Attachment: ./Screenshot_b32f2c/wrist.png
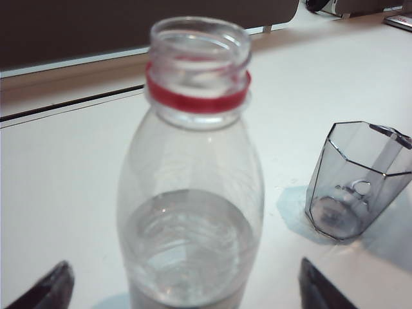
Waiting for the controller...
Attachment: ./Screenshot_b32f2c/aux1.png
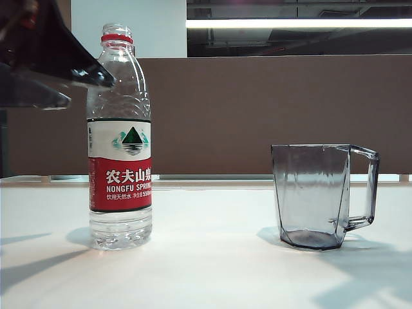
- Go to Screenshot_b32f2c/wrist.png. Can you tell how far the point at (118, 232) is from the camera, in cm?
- ~28.6cm
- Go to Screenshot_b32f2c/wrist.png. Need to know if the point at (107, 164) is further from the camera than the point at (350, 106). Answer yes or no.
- no
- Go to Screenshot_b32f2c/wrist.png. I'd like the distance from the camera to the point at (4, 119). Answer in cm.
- ~41.2cm
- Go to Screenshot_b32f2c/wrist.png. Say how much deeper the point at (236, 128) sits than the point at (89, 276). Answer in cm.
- ~19.9cm
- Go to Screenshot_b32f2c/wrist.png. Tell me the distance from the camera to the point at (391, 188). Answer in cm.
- ~24.5cm
